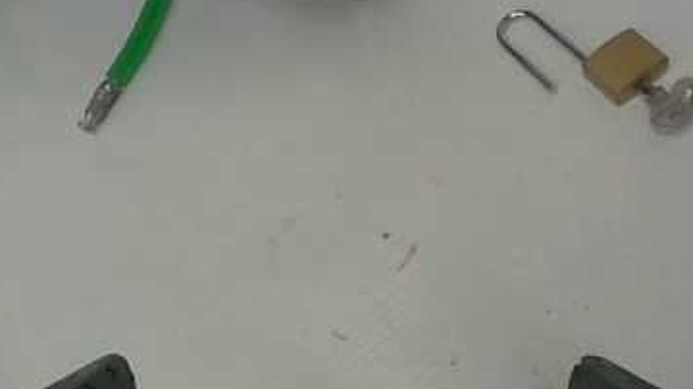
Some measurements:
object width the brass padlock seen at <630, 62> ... 3.2 cm
